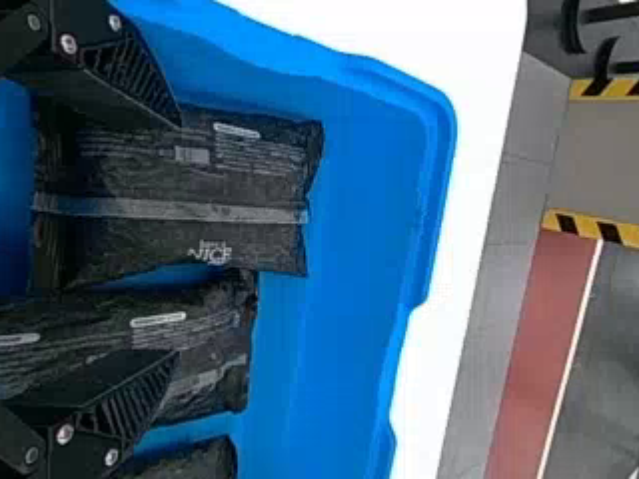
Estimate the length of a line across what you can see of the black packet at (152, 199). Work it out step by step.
True size ~ 12.2 cm
Edge pixels: (35, 195), (306, 205)
Size in the image = sqrt((306 - 35)**2 + (205 - 195)**2) = 271 px
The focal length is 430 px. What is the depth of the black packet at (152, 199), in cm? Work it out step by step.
Distance from the camera = focal length * true size / size in the image = 430 * 12.2 / 271 = 19.4 cm
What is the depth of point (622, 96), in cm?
188.4
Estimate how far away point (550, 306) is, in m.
2.602
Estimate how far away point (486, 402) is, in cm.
227.1
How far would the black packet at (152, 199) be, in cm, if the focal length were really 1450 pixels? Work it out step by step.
Distance from the camera = focal length * true size / size in the image = 1450 * 12.2 / 271 = 65.3 cm
